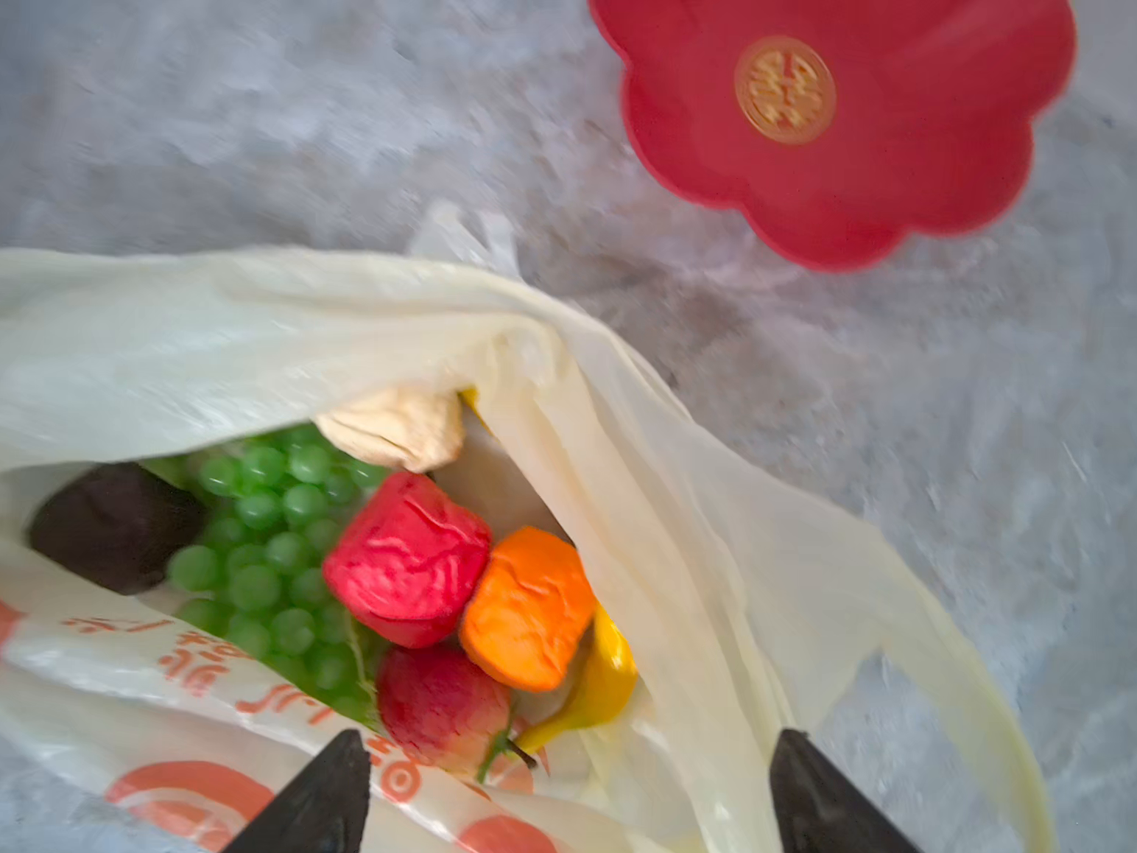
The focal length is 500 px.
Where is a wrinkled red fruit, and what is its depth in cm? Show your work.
Location: (446, 707)
Opposite edges: (381, 663), (493, 747)
Span in the image = sqrt((493 - 381)**2 + (747 - 663)**2) = 140 px
Real span ~ 6.3 cm
Distance = focal length * real span / span in the image = 500 * 6.3 / 140 = 22.5 cm
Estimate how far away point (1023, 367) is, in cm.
30.3
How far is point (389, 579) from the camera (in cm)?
20.7
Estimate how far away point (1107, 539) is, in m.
0.299
